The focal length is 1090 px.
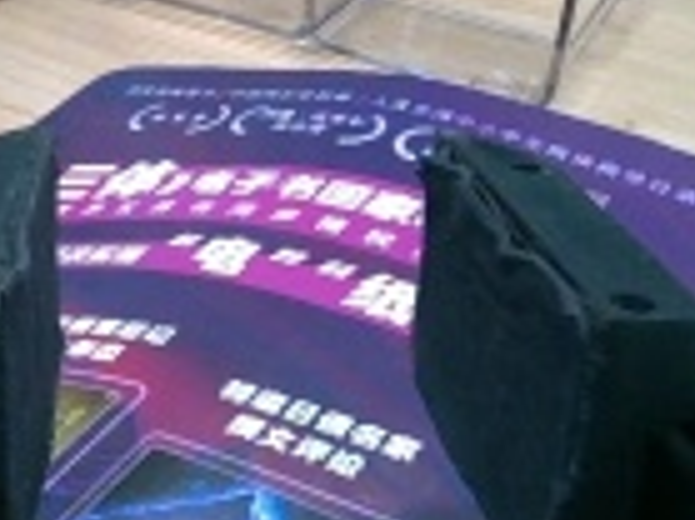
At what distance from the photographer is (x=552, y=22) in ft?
1.261

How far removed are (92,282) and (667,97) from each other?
0.209 m

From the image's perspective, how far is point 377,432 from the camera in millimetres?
171

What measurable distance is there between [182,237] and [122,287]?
1.8cm

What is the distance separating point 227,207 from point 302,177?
0.018 m

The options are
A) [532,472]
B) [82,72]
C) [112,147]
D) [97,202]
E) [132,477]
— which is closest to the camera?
[532,472]

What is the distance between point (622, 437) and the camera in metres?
0.083

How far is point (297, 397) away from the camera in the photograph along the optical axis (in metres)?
0.176

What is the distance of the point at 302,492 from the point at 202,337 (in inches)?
1.46

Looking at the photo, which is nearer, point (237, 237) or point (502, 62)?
point (237, 237)

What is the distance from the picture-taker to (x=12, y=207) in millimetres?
88

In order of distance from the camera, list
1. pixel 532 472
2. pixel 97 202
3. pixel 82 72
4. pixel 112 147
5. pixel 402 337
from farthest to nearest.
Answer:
pixel 82 72
pixel 112 147
pixel 97 202
pixel 402 337
pixel 532 472

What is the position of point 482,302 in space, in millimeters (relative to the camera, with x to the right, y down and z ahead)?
(11, 4, 97)

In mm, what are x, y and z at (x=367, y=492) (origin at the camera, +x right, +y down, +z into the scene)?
(2, 33, 162)

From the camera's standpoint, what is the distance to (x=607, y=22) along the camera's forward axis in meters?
0.384

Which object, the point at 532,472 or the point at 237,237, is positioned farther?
the point at 237,237

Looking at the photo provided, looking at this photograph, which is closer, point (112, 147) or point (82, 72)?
point (112, 147)

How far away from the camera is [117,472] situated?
0.534 ft

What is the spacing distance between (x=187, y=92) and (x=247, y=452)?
0.455ft

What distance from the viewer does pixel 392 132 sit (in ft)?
0.792

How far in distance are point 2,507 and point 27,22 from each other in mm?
315

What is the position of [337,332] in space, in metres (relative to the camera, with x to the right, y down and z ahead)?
(-0.003, 0.012, 0.188)

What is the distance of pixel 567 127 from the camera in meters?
0.245
